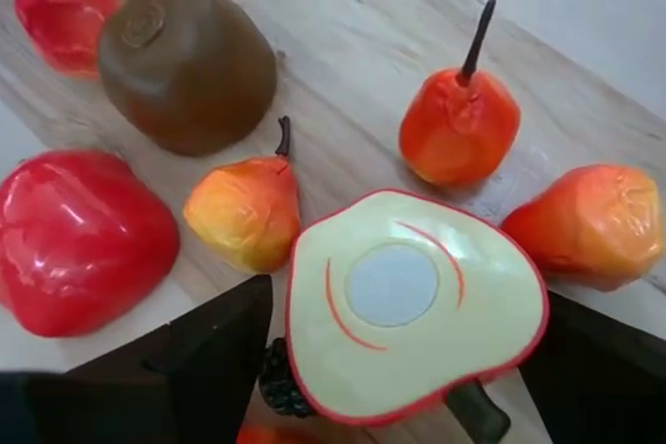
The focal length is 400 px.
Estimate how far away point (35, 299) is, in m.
0.114
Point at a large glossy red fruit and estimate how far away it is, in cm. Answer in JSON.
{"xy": [79, 242], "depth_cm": 11.4}
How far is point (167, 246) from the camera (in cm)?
12.6
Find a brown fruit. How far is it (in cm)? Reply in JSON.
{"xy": [189, 72], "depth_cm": 10.9}
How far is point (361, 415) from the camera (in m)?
0.079
